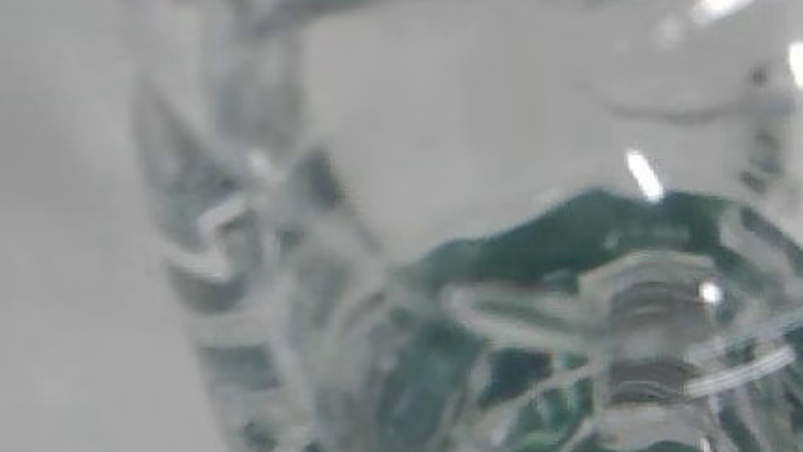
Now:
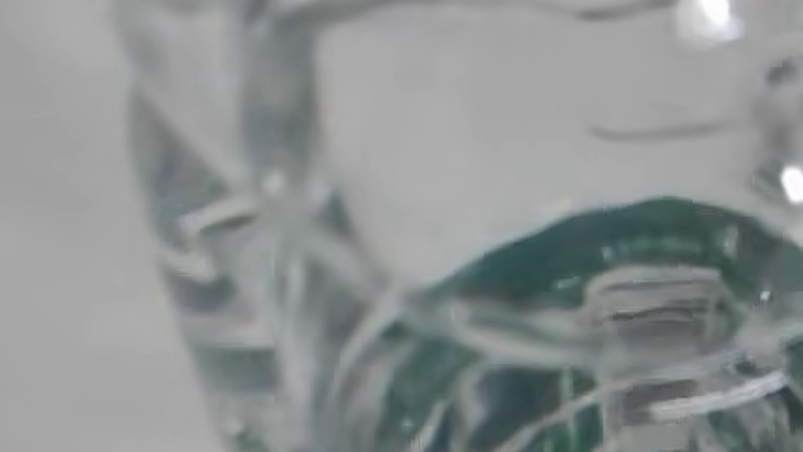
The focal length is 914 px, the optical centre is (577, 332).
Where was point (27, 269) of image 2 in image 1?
[201, 443]
